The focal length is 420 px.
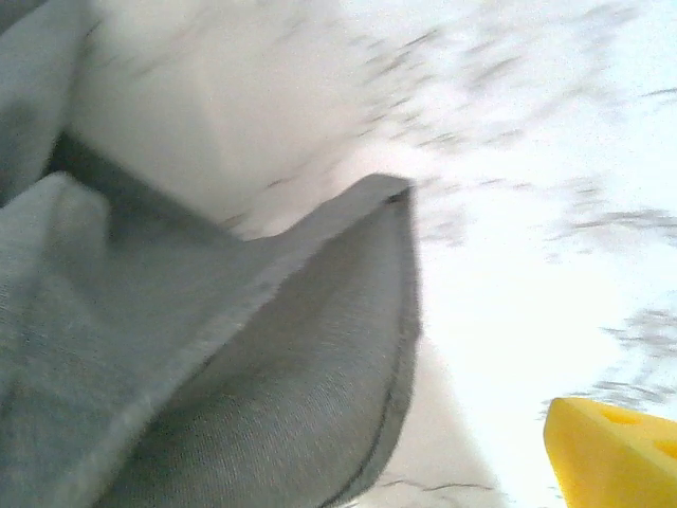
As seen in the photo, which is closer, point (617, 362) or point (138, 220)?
point (138, 220)

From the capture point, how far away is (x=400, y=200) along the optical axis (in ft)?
0.609

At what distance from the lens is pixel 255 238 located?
0.189m

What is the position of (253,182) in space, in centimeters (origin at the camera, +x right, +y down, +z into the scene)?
(-3.8, -3.3, 18.6)

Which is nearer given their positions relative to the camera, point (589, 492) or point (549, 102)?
point (589, 492)

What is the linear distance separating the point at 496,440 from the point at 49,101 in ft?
0.856

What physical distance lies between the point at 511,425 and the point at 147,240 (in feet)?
0.664

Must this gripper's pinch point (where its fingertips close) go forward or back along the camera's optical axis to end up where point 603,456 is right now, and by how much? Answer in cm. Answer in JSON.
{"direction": "back", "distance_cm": 1.9}

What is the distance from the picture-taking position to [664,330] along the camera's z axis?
20.8cm

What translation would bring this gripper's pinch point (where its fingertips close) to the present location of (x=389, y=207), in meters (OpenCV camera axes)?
(0.022, -0.057, 0.088)

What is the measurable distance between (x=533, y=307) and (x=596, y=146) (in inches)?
3.12

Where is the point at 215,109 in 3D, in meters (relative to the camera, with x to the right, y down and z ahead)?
(-0.053, -0.064, 0.179)

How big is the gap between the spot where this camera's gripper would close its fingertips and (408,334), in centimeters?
11.2

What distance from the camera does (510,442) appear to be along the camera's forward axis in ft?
0.723

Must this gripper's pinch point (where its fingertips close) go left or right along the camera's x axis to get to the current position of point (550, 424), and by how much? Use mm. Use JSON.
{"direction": "right", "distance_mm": 47}

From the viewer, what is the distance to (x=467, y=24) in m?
0.174

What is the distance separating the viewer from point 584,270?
20.0 cm

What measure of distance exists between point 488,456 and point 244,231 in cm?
17.4

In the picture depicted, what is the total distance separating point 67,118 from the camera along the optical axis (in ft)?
0.576

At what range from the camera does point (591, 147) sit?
18.7 centimetres

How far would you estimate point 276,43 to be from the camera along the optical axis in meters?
0.174

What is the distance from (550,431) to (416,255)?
0.111 metres

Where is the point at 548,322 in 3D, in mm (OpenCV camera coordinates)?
(104, 32, 205)

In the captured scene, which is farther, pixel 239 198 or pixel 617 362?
pixel 617 362

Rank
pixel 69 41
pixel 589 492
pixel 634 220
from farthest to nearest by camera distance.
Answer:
pixel 634 220, pixel 69 41, pixel 589 492

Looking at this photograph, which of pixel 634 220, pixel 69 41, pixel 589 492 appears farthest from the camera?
pixel 634 220

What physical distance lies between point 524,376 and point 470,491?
7.3cm
